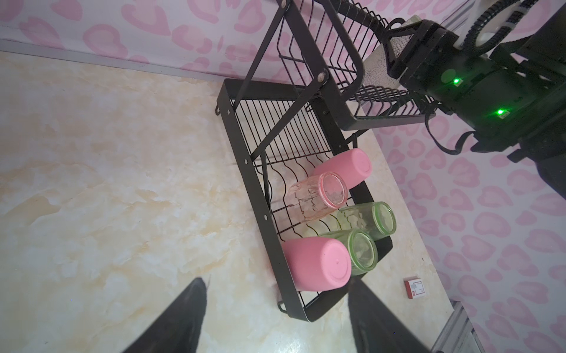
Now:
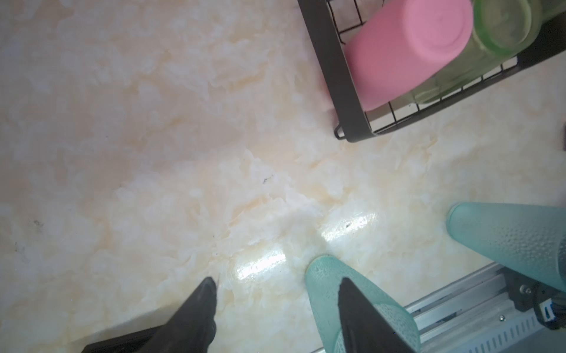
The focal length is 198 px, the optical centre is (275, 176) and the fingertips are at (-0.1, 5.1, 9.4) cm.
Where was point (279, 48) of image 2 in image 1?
[238, 238]
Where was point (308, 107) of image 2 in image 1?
[258, 284]
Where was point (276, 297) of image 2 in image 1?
out of view
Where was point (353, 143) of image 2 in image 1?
[292, 318]
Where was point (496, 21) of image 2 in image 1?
[359, 253]
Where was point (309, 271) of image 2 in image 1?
out of view
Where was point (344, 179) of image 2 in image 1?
[287, 349]
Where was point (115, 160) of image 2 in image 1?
out of view
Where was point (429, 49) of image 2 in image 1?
[332, 279]
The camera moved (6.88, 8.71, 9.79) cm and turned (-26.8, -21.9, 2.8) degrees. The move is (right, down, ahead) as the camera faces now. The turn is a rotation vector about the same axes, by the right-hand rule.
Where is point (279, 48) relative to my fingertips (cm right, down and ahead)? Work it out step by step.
In image 1: (238, 238)
Lens distortion: small, but non-square pixels can throw off triangulation
Depth ≈ 25.5 cm
Right of the camera ≈ 0.5 cm
Down from the camera ≈ -15.4 cm
From the fingertips = (right, down, depth) - fingertips = (0.5, -15.4, 25.5) - (-0.1, 5.1, 9.4) = (0.6, -20.5, 16.1) cm
Is that point where the fingertips would close? no
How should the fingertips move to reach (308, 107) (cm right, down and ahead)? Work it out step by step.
In image 1: (258, 284)
Lens distortion: small, but non-square pixels can throw off triangulation
Depth ≈ 26.3 cm
Right of the camera ≈ 4.4 cm
Down from the camera ≈ -8.6 cm
From the fingertips = (right, down, depth) - fingertips = (4.4, -8.6, 26.3) - (-0.1, 5.1, 9.4) = (4.5, -13.7, 16.9) cm
Is that point where the fingertips would close? no
